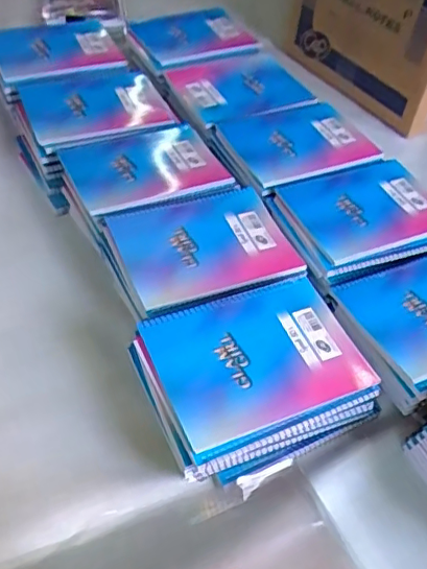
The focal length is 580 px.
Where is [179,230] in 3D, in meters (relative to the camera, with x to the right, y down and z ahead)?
(-0.042, -0.065, 0.708)

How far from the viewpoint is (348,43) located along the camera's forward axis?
108.0cm

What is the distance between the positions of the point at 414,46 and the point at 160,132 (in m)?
0.438

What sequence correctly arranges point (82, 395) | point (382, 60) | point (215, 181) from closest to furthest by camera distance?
point (82, 395), point (215, 181), point (382, 60)

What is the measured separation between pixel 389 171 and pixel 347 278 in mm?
228

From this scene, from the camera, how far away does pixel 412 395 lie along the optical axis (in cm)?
58.2

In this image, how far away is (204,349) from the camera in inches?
22.58

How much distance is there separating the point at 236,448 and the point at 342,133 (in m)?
0.560

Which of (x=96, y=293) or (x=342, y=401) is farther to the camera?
(x=96, y=293)

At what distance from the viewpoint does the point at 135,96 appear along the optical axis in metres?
0.941

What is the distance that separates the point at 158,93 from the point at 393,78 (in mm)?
399

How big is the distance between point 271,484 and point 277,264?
255 mm

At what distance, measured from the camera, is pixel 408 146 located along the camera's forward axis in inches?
40.41

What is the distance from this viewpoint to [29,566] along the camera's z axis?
1.584ft

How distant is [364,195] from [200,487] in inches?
17.81

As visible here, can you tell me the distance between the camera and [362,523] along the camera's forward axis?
21.55 inches

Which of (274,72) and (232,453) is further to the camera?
(274,72)

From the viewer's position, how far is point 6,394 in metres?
0.621

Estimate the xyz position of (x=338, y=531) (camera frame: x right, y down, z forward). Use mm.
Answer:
(118, 233, 537)

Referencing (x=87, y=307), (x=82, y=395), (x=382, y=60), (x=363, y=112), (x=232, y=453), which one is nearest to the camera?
(x=232, y=453)

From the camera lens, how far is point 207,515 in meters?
0.531

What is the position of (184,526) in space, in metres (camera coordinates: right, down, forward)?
(-0.027, 0.224, 0.522)
